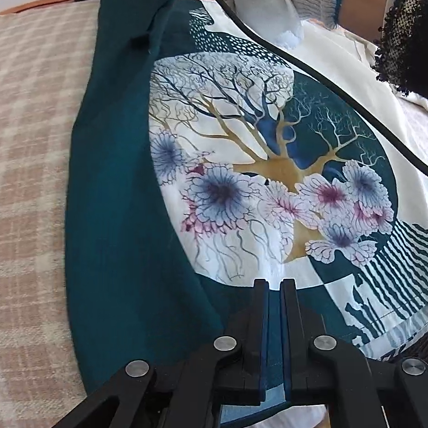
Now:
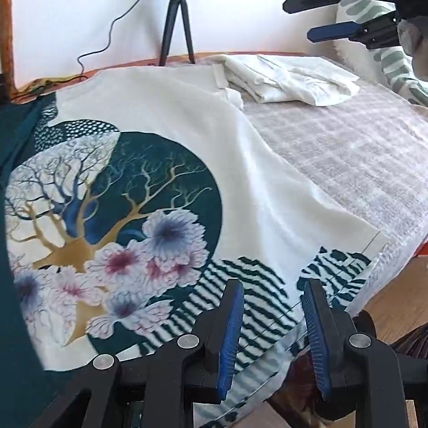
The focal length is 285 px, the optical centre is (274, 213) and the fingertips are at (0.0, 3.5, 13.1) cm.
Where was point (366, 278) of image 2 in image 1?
out of view
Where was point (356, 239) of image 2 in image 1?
out of view
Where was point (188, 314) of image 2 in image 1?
[386, 257]
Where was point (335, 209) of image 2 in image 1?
out of view
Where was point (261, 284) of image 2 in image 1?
out of view
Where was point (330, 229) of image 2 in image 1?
out of view
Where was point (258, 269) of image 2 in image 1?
out of view
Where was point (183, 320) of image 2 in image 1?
[384, 261]
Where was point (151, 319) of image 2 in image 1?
[363, 254]
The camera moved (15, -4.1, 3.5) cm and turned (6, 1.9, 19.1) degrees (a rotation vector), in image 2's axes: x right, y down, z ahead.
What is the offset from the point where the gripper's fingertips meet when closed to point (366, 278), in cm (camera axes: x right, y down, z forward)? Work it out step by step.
Same point in image 1: out of view, so can't triangulate
Estimated depth ≈ 22.5 cm
Right of the camera ≈ 7.8 cm
Down from the camera ≈ 5.4 cm
Offset = (right, down, depth) - fingertips = (7.8, 5.4, 22.5) - (0.0, 3.5, 13.1) = (7.8, 1.9, 9.4) cm
Between the fingers? no
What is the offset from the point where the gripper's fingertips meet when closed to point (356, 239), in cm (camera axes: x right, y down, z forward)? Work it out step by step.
Same point in image 1: out of view, so can't triangulate
Estimated depth ≈ 25.1 cm
Right of the camera ≈ 7.5 cm
Down from the camera ≈ 2.3 cm
Offset = (right, down, depth) - fingertips = (7.5, 2.3, 25.1) - (0.0, 3.5, 13.1) = (7.5, -1.2, 12.0) cm
Between the fingers? no
